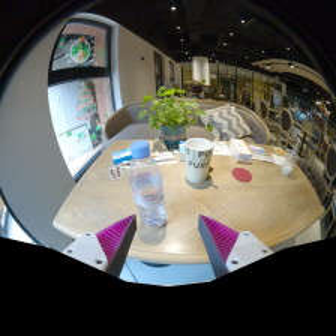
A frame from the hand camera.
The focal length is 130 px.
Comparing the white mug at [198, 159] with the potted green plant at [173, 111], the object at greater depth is the potted green plant.
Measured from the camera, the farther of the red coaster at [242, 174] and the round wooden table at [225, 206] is the red coaster.
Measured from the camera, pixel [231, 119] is one hundred twenty-five centimetres away.
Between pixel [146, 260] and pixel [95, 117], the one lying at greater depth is pixel [95, 117].
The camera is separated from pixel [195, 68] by three hundred ninety-two centimetres.
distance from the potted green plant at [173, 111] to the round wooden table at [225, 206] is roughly forty-four centimetres
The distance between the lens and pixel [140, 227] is thirty-one centimetres.
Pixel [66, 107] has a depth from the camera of eighty-three centimetres.
